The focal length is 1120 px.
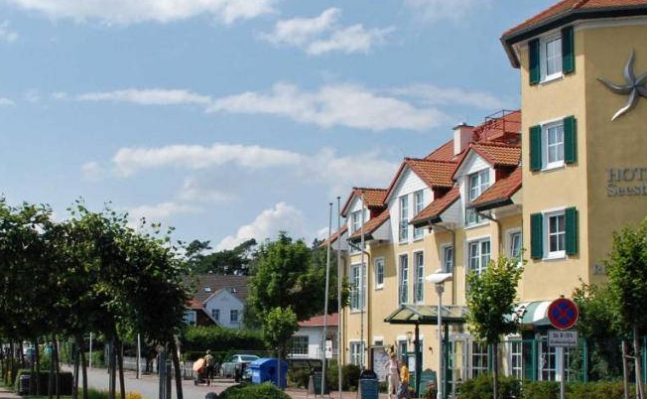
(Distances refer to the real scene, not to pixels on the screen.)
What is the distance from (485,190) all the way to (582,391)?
46.6 feet

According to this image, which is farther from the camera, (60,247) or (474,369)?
(474,369)

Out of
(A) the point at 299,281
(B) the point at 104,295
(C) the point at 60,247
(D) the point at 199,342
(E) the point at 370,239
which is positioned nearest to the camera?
(C) the point at 60,247

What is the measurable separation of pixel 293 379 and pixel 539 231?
22.4 meters

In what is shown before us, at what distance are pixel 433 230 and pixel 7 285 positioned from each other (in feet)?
93.2

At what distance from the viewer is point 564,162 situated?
1399 inches

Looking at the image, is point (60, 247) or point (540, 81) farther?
point (540, 81)

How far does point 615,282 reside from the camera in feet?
77.7

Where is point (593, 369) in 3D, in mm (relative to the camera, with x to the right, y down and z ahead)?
(7394, 4650, 31009)

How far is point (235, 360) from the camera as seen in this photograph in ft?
213

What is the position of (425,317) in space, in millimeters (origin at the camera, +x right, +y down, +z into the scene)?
(3420, 3952, 38024)

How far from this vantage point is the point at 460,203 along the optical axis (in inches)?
1719

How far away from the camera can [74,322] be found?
31.6 m

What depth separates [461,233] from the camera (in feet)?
143

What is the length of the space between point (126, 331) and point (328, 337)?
1824 inches

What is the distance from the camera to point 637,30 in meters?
34.8

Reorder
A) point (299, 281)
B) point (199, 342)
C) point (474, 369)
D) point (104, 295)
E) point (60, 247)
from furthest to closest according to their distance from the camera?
point (199, 342), point (299, 281), point (474, 369), point (104, 295), point (60, 247)

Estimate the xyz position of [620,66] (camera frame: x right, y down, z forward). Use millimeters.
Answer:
(9181, -4094, 34749)

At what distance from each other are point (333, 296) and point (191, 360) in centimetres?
1056

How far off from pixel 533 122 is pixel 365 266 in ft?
60.6

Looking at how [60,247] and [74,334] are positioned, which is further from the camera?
[74,334]

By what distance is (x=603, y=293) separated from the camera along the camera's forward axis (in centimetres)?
3018

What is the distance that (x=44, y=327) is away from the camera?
3648 centimetres
